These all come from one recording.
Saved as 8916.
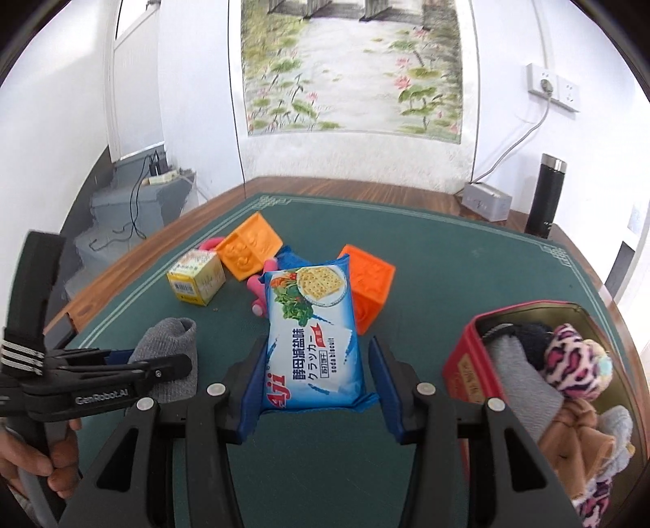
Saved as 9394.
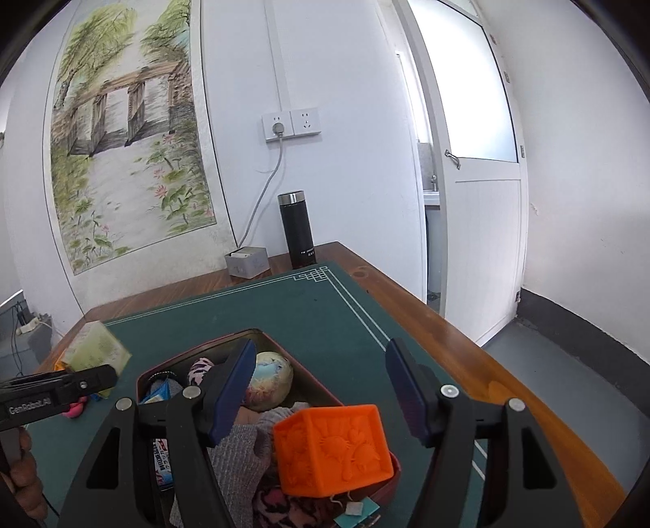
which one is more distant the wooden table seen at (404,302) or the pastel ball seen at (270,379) wooden table
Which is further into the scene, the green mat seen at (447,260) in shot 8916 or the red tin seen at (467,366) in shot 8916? green mat
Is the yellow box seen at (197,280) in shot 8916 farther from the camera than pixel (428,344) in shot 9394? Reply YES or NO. NO.
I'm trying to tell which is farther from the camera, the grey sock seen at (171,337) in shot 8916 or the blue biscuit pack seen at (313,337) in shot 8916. grey sock
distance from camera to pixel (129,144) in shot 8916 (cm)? 103.3
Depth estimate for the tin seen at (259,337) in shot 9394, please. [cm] 29.1
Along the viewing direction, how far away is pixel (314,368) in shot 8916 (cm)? 9.5
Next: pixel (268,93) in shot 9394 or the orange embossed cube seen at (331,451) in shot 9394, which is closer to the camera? orange embossed cube seen at (331,451) in shot 9394
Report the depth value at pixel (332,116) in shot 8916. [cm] 59.5
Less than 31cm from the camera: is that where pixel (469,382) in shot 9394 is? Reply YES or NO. YES.
